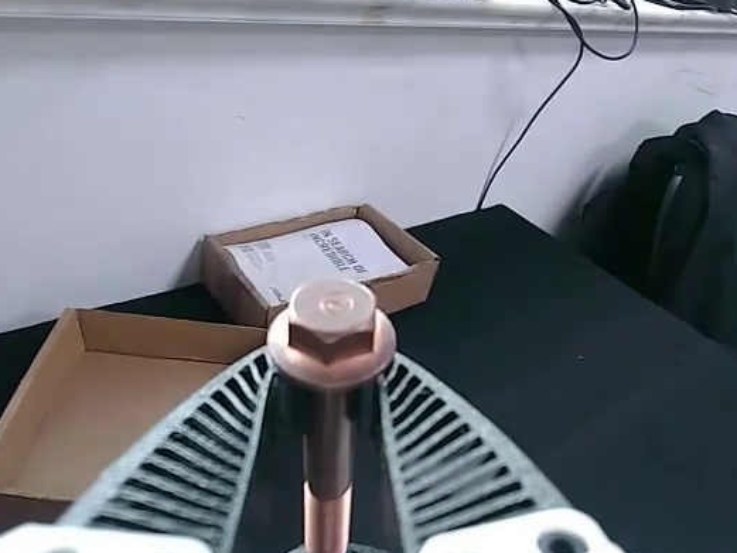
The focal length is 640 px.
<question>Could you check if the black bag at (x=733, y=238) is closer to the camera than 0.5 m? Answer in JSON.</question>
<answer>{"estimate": false}</answer>
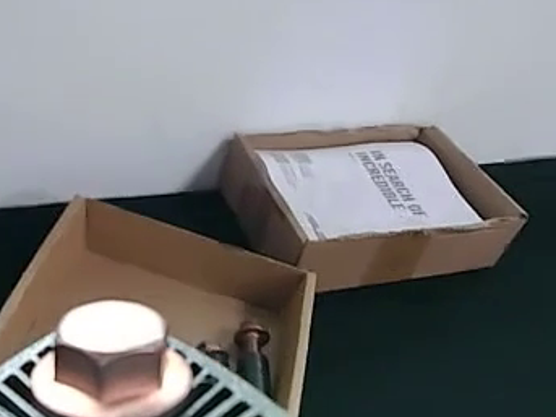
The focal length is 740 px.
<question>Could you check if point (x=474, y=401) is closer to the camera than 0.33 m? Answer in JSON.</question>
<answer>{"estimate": false}</answer>
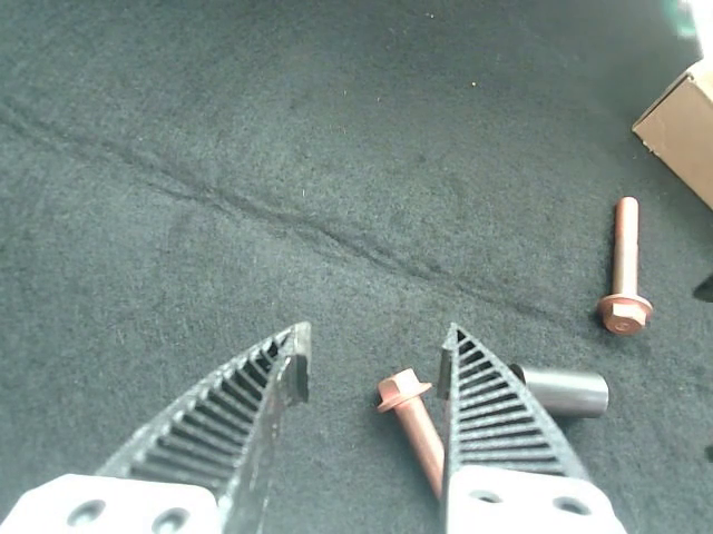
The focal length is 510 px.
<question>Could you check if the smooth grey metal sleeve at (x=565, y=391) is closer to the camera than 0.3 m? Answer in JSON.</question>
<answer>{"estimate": true}</answer>
